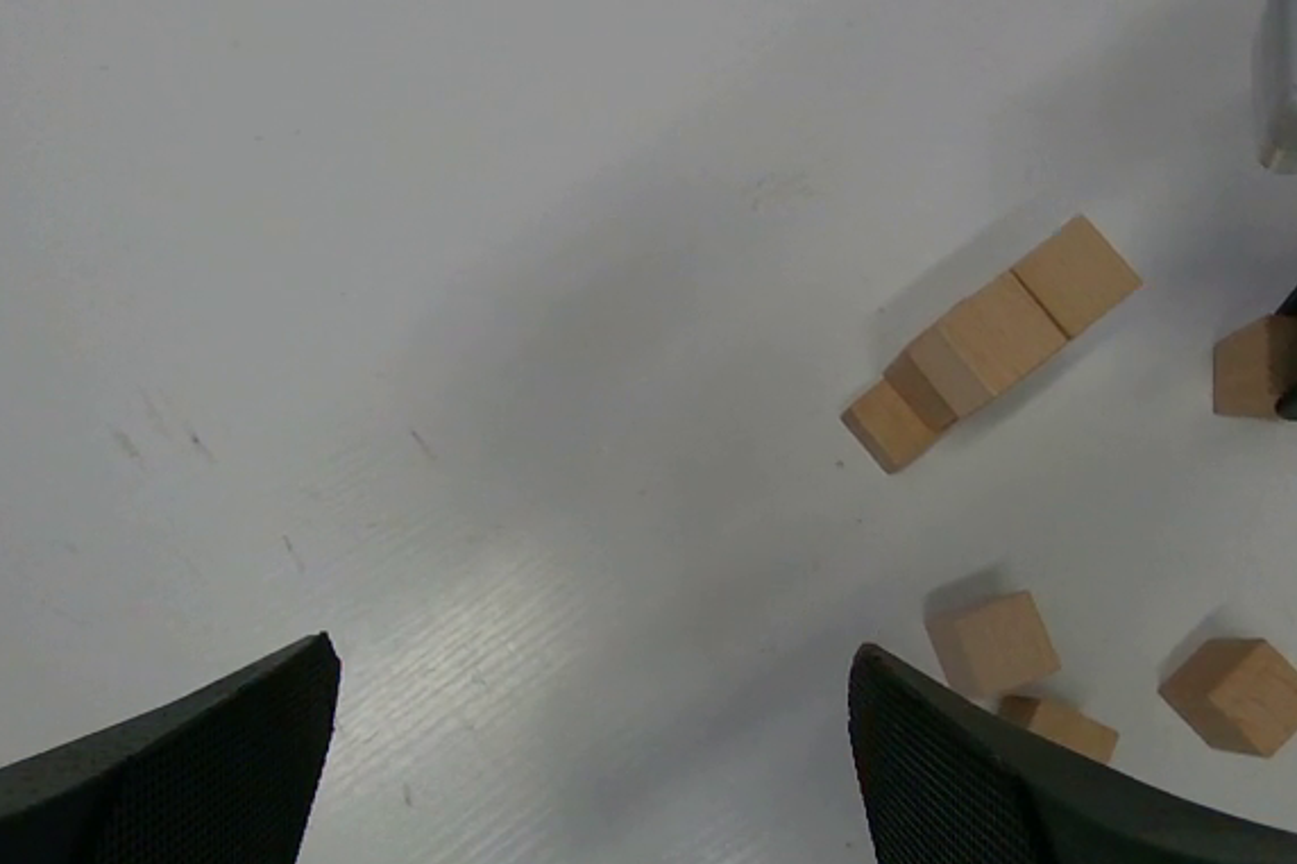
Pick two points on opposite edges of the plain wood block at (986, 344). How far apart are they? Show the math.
Physical span ≈ 3.0 cm
Edges: (955, 306), (1016, 382)
Span in the image = √((1016 − 955)² + (382 − 306)²) = 97 px
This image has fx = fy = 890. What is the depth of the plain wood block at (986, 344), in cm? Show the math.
Depth = focal length × physical span / span in the image = 890 × 3.0 / 97 = 27.5 cm
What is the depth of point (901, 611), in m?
0.336
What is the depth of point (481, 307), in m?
0.352
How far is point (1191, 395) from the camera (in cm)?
34.6
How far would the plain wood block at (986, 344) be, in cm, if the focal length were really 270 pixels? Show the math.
Depth = focal length × physical span / span in the image = 270 × 3.0 / 97 = 8.4 cm
